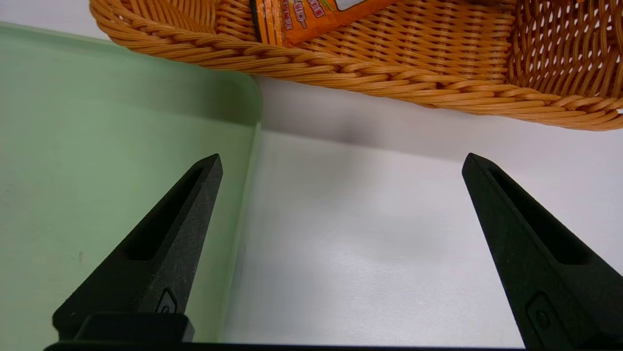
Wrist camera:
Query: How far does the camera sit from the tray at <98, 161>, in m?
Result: Relative to the camera, the tray at <98, 161> sits at a depth of 0.229 meters.
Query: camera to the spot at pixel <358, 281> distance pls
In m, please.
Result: In this image, the depth of the spot at pixel <358, 281> is roughly 0.227 meters.
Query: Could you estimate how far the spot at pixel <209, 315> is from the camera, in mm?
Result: The distance between the lens and the spot at pixel <209, 315> is 219 millimeters.
